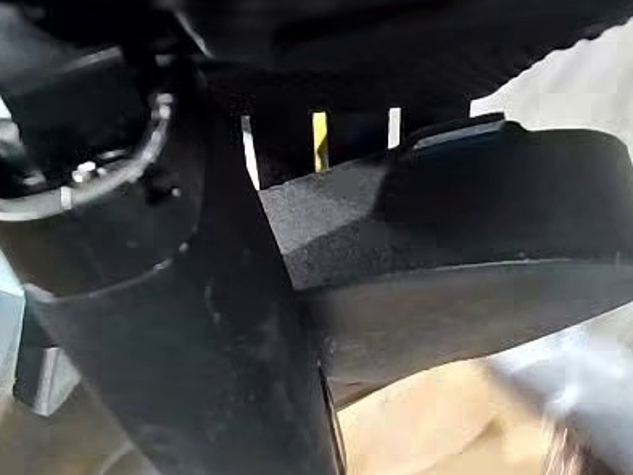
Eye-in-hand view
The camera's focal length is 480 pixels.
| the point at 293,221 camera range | 0.081 m |
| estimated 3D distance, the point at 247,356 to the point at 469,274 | 0.036 m |
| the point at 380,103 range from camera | 0.073 m |
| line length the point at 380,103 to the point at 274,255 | 0.027 m |
